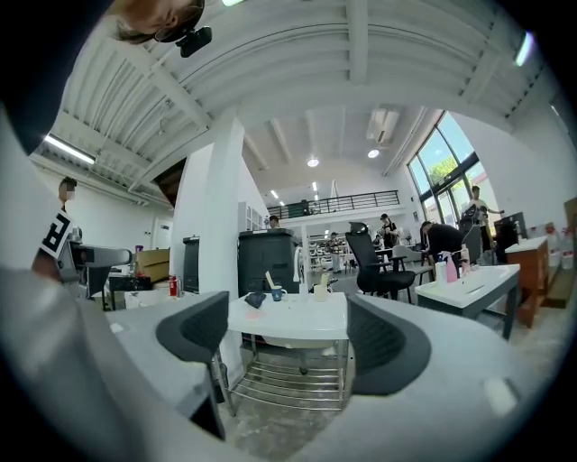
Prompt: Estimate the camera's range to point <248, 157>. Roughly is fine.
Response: 5.7 meters.

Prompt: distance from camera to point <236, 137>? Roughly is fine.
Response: 1.3 meters.

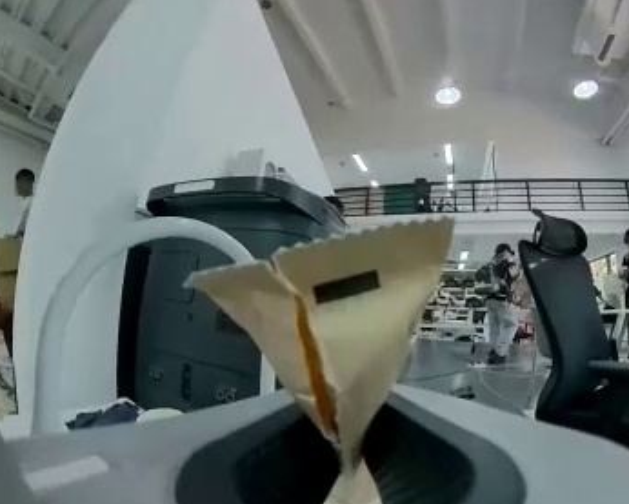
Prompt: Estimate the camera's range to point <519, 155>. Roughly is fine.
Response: 4.4 meters.

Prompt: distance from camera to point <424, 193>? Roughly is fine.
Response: 5.4 meters.

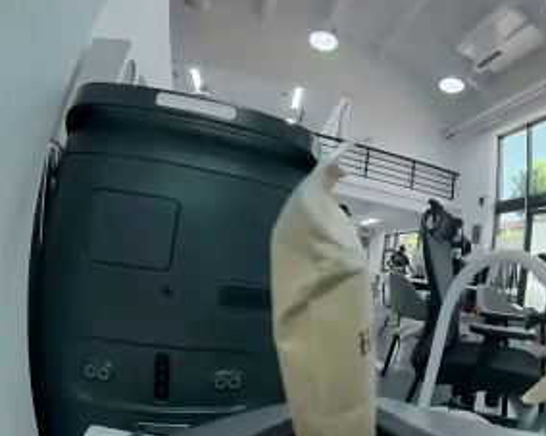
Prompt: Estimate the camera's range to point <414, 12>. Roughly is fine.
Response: 4.1 meters.

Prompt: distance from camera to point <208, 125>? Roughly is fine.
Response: 0.5 meters.

